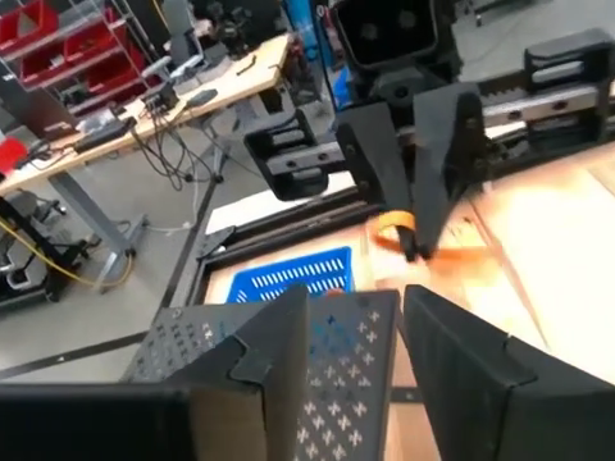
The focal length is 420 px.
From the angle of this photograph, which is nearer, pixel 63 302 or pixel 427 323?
pixel 427 323

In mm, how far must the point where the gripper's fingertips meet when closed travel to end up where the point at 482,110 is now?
127

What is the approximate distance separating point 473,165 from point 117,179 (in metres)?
4.044

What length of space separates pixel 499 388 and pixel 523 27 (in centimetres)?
354.8

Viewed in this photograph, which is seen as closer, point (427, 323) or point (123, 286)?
point (427, 323)

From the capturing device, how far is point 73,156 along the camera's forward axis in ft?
6.216

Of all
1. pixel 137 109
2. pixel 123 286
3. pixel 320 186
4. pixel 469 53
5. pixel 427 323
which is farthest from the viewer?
pixel 469 53

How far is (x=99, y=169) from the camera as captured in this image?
4.200 metres

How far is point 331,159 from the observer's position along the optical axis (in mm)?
239

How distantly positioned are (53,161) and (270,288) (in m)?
1.868

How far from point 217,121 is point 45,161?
1.639 m

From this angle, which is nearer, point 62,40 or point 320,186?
point 320,186

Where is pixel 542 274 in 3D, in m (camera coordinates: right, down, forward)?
(0.235, 0.044, 0.404)

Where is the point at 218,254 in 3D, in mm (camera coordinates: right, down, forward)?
(-135, 36, 640)

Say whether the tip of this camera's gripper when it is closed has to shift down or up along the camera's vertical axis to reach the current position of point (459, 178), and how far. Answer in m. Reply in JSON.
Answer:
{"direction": "up", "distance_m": 0.045}

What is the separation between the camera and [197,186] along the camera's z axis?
9.965ft

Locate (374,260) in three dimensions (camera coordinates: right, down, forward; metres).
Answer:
(0.085, 0.038, 0.519)

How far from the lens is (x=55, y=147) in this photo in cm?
208.6

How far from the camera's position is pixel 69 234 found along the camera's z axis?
2956 mm

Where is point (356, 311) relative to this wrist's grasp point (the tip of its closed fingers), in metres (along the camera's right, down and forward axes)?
(0.020, 0.034, 0.168)

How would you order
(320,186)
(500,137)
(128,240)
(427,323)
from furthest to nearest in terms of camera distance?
(128,240)
(500,137)
(320,186)
(427,323)

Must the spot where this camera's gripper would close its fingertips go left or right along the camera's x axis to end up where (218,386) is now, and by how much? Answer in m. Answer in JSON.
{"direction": "left", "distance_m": 0.026}

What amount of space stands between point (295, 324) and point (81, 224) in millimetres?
3496

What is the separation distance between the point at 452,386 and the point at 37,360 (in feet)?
8.735

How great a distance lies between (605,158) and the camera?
0.489 meters

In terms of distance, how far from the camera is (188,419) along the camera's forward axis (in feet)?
0.115

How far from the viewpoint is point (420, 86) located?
0.661 feet
